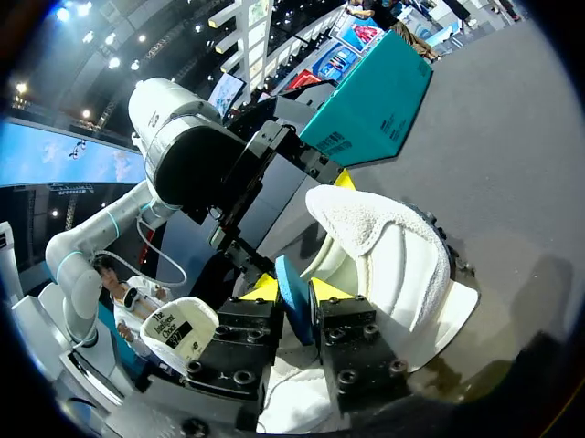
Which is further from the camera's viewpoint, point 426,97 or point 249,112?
point 249,112

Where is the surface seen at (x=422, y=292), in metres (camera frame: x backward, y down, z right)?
(-0.073, 0.040, 0.061)

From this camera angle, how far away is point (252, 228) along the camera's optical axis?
2.519 metres

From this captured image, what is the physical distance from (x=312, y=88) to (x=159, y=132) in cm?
288.1

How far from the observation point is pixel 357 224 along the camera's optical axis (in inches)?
3.29

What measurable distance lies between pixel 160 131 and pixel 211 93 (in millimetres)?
7461

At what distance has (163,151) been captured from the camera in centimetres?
9.9

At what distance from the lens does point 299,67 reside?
232.92 inches

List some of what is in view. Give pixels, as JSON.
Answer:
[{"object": "blue insole", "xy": [295, 306]}]

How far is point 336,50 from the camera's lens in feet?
17.798

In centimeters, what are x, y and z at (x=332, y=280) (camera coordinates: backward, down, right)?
(-13.4, 5.2, 2.6)

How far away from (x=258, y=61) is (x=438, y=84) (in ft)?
26.368

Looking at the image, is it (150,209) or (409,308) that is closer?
(409,308)

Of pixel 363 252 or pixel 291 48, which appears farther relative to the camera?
pixel 291 48

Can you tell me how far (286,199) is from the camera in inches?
99.67

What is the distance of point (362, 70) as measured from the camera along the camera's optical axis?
0.247 meters

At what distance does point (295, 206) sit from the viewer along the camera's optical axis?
725 mm

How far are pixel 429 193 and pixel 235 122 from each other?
2542 mm
